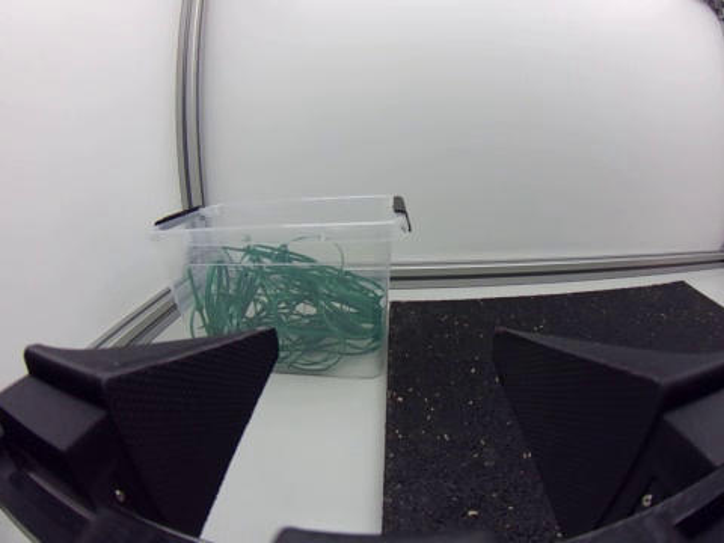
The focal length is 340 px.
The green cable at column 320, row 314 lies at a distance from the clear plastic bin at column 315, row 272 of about 0.05 m.
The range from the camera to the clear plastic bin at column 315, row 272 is 0.31 m.
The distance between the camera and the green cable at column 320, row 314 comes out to 0.33 m.
